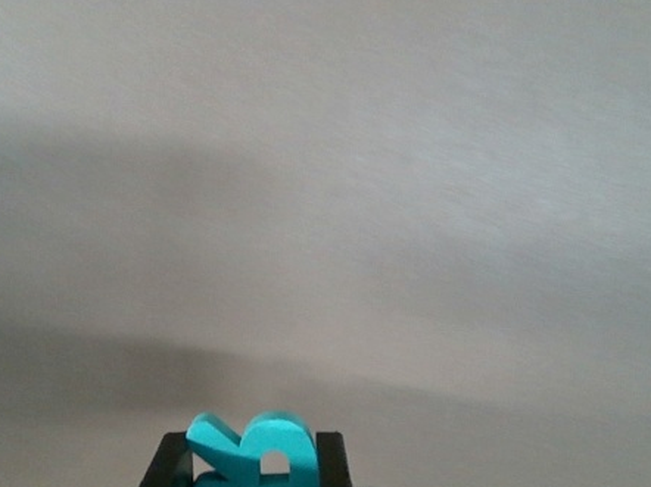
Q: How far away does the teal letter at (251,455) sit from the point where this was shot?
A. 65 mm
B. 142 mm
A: B
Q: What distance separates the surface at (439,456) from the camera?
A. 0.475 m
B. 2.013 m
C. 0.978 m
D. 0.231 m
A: D
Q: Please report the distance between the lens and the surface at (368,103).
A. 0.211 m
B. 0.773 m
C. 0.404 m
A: A
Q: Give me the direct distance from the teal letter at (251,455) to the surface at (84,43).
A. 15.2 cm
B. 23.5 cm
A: A
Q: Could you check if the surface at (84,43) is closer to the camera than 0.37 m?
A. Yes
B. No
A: A
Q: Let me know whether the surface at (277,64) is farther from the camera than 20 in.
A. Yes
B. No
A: B
